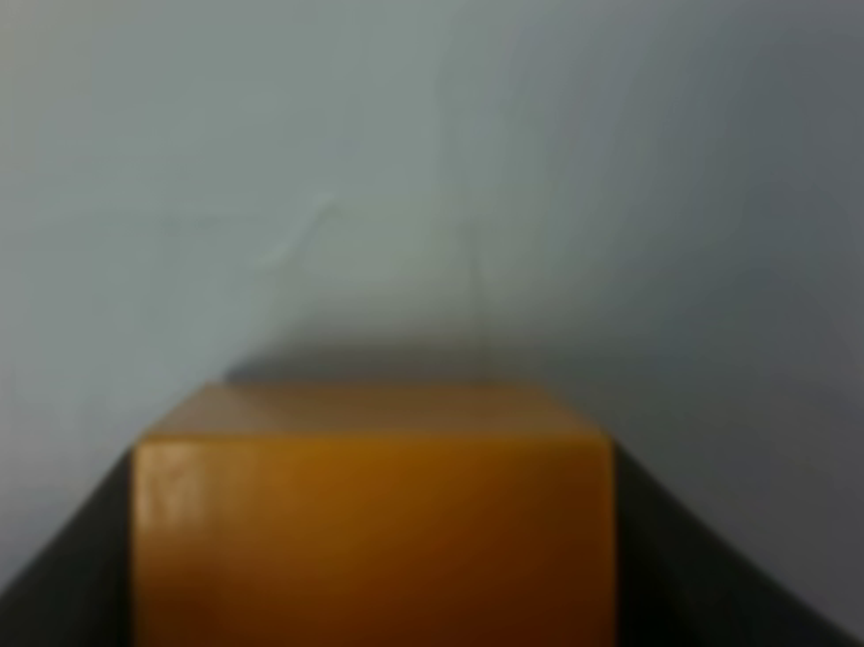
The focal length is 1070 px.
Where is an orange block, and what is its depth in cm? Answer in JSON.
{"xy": [430, 515], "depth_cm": 9.5}
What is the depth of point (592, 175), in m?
0.13
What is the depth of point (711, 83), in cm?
12.9
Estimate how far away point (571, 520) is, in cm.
9.6
